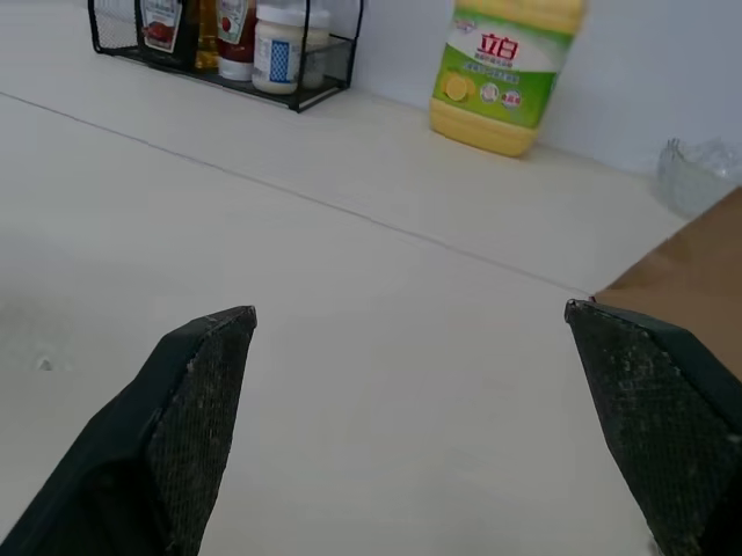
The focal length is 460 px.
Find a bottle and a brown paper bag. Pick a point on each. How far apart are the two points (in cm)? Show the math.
Bottle: at (506, 46), depth ≈ 51.3 cm
Brown paper bag: at (686, 284), depth ≈ 25.5 cm
Gap across the image ≈ 26.6 cm
Depth gap = 51.3 − 25.5 = 25.8 cm
Distance = √(gap across the image² + depth gap²) = √(26.6² + 25.8²) = 37.1 cm
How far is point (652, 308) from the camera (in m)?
0.264
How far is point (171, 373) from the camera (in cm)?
6.8
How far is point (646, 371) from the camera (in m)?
0.075
